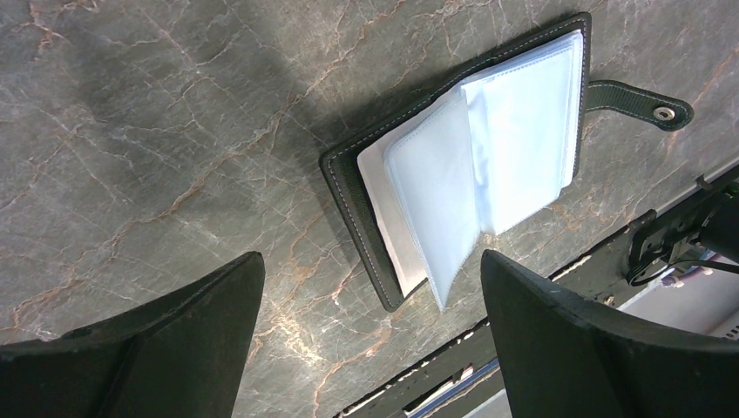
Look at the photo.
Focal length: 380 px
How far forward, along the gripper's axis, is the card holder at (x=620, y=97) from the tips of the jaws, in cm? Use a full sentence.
The remaining forward travel before the fingers are even with the card holder at (x=620, y=97) is 10.7 centimetres.

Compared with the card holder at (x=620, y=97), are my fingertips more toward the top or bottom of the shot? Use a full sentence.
The fingertips are nearer the bottom of the shot than the card holder at (x=620, y=97).

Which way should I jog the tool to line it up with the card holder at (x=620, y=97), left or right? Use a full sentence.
Aligning the TCP with the card holder at (x=620, y=97) requires a shift to the right.

